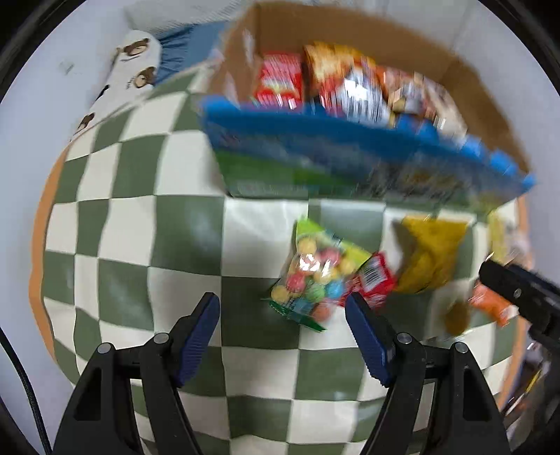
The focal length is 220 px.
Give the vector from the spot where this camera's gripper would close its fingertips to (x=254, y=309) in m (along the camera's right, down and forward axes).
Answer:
(-0.023, 0.030, 0.054)

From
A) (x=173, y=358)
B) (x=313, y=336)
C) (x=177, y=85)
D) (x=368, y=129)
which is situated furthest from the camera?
(x=177, y=85)

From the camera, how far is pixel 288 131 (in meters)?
0.089

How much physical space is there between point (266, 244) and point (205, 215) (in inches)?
2.48

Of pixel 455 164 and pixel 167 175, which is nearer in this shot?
pixel 455 164

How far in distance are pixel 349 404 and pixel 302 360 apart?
89 mm

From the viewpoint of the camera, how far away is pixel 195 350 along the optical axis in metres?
0.073

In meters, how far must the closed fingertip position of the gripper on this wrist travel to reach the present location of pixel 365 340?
0.063

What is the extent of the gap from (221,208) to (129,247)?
0.370ft

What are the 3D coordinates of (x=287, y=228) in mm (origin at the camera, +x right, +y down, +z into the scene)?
(6, -8, 191)

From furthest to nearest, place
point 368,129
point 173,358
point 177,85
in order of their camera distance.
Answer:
point 177,85, point 368,129, point 173,358

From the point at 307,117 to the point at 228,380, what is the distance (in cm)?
23.0

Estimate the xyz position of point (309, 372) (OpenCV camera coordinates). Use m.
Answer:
(0.029, 0.134, 0.180)

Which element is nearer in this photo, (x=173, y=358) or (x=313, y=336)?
(x=173, y=358)

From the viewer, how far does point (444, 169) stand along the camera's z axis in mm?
104

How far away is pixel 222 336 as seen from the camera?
0.599 ft

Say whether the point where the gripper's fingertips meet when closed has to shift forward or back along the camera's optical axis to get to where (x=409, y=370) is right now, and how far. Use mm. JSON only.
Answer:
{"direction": "back", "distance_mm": 79}

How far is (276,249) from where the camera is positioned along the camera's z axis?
19.0 cm

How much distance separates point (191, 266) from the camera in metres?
0.185

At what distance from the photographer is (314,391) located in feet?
0.586

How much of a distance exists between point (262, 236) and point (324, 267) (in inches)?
2.39

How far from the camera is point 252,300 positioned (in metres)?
0.186

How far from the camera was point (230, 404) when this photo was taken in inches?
6.92

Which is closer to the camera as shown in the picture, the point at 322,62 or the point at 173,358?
the point at 173,358

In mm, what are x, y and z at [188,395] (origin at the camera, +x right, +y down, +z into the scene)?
(-101, 174, 173)

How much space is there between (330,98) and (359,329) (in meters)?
0.210

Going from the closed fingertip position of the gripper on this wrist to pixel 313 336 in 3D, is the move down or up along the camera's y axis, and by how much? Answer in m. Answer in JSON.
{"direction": "down", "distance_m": 0.057}
